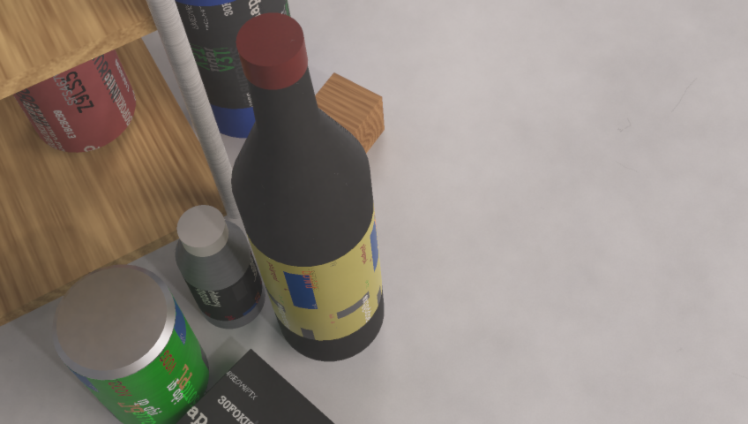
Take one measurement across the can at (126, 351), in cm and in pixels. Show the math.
True size ≈ 7.3 cm
Edge pixels: (87, 388), (177, 304)
Size in pixels = sqrt((177 - 87)^2 + (388 - 304)^2) = 123 px
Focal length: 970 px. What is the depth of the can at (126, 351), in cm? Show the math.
Distance from the camera = focal length * true size / size in pixels = 970 * 7.3 / 123 = 57.6 cm
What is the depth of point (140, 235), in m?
0.711
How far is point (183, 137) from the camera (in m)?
0.752
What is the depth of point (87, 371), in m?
0.560
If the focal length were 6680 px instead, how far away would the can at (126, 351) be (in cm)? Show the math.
Distance from the camera = focal length * true size / size in pixels = 6680 * 7.3 / 123 = 396.5 cm
